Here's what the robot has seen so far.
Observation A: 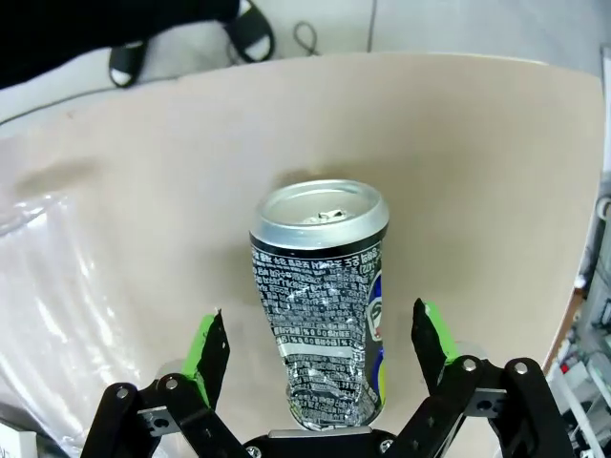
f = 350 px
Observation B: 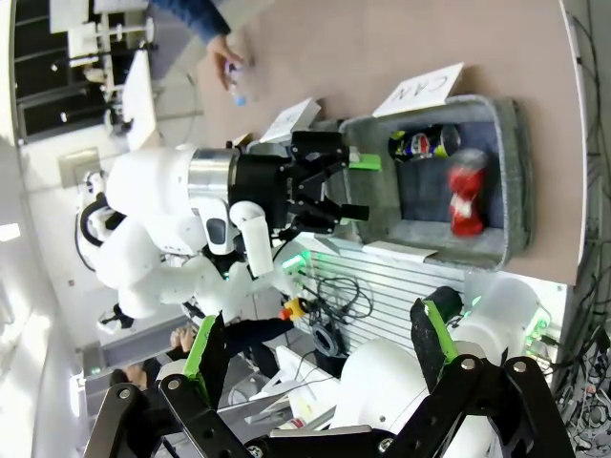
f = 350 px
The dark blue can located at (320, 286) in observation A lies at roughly 115 millimetres from the camera.
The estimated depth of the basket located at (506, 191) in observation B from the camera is 357 millimetres.
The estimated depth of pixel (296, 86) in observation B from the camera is 766 millimetres.
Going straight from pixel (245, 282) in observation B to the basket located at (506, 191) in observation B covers 892 millimetres.
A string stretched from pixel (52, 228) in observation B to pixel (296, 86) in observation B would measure 5552 millimetres.
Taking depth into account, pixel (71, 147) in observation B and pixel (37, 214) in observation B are 1205 millimetres apart.
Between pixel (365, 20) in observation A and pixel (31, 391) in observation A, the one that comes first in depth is pixel (31, 391) in observation A.
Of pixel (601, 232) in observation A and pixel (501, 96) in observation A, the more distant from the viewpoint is pixel (601, 232) in observation A.
